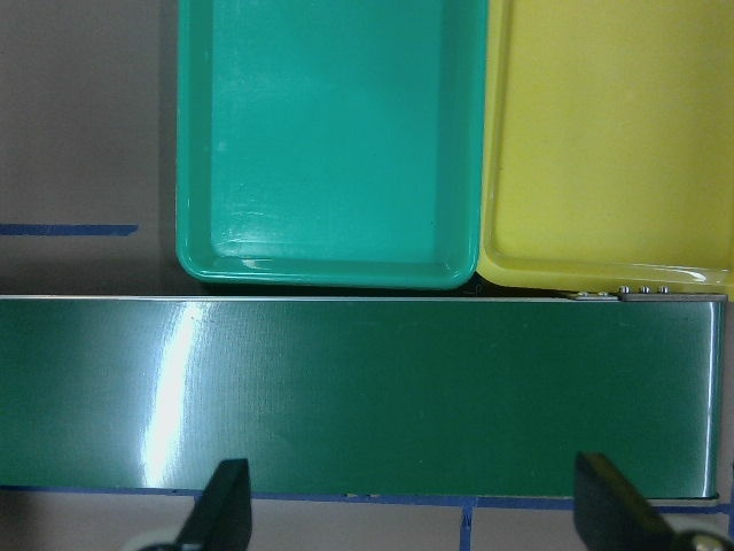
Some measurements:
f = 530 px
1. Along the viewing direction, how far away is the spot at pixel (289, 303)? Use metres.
It's about 0.403 m away.
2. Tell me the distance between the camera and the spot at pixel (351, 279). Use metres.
0.440 m or so.
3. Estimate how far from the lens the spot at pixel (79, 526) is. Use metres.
I'd estimate 0.490 m.
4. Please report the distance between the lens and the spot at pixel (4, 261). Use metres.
Maybe 0.481 m.
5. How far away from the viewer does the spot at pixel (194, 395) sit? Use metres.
Its depth is about 0.410 m.
